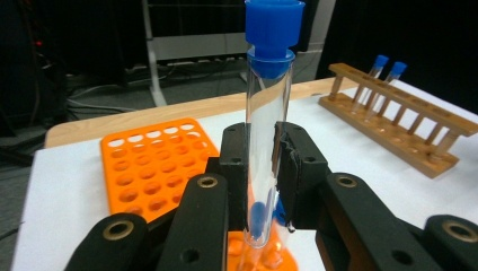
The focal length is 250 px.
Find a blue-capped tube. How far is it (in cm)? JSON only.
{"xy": [273, 16], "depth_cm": 5.7}
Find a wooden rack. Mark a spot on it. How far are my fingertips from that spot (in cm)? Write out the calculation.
Where the fingertips would meet: at (259, 152), depth ≈ 11.4 cm
Wooden rack: at (428, 157), depth ≈ 36.5 cm
Ahead = object depth - fingertip depth = 36.5 - 11.4 = 25.1 cm
Right of the fingertips ≈ 27.6 cm
Down from the fingertips ≈ 2.5 cm
Distance = √(ahead² + right² + down²) = √(25.1² + 27.6² + 2.5²) = 37.4 cm
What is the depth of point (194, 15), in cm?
185.4
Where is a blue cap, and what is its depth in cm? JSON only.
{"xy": [399, 67], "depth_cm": 37.5}
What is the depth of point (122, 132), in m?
0.312
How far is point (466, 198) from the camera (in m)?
0.332
